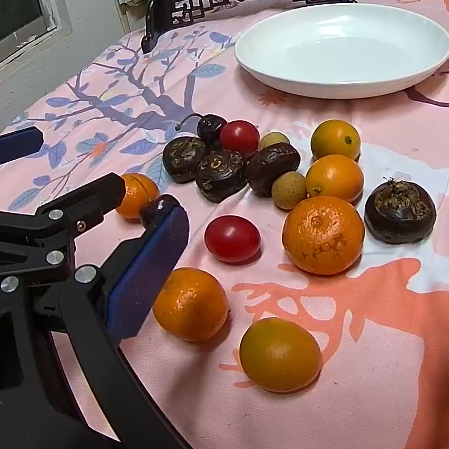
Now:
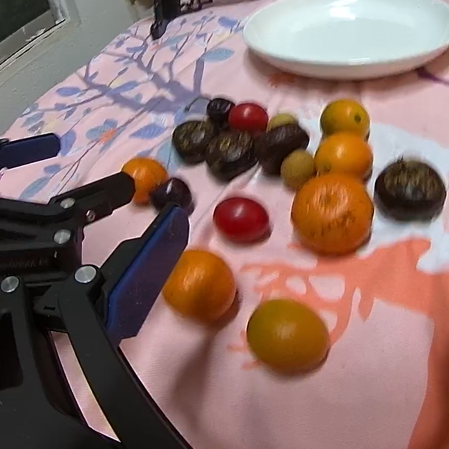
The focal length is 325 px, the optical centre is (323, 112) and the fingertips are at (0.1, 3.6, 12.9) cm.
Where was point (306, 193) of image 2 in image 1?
[297, 215]
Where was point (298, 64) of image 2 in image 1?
[289, 82]
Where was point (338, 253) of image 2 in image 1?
[329, 274]
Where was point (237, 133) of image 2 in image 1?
[229, 151]
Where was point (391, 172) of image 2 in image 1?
[381, 194]
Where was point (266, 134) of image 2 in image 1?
[258, 154]
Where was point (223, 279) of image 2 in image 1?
[216, 297]
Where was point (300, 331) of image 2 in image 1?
[293, 351]
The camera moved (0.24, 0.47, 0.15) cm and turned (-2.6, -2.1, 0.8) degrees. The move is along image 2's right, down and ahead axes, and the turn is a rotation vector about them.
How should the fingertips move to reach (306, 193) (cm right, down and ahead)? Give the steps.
Same point in image 1: (297, 215)
Lens distortion: small
Corrected for the turn = (297, 215) rotated by (2.6, 2.1, -0.8) degrees = (311, 199)
Parallax in y = 199 - 193 = 6 px, too small to triangulate
Estimated depth ~ 17.1 cm
Right of the camera = (x - centre x) * depth / focal length = (306 - 323) * 17.1 / 325 = -0.9 cm
Down from the camera = (y - centre y) * depth / focal length = (193 - 112) * 17.1 / 325 = 4.3 cm
From the fingertips = (right, down, depth) - fingertips = (-0.9, 4.3, 17.1) - (0.1, 3.6, 12.9) = (-1.0, 0.7, 4.2) cm
Would closing now pinch that exact spot? no
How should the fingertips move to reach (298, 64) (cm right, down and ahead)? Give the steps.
Same point in image 1: (289, 82)
Lens distortion: small
Corrected for the turn = (289, 82) rotated by (2.6, 2.1, -0.8) degrees = (300, 68)
Parallax in y = 68 - 64 = 4 px, too small to triangulate
Estimated depth ~ 29.0 cm
Right of the camera = (x - centre x) * depth / focal length = (298 - 323) * 29.0 / 325 = -2.2 cm
Down from the camera = (y - centre y) * depth / focal length = (64 - 112) * 29.0 / 325 = -4.3 cm
From the fingertips = (right, down, depth) - fingertips = (-2.2, -4.3, 29.0) - (0.1, 3.6, 12.9) = (-2.3, -7.9, 16.1) cm
Would closing now pinch that exact spot? no
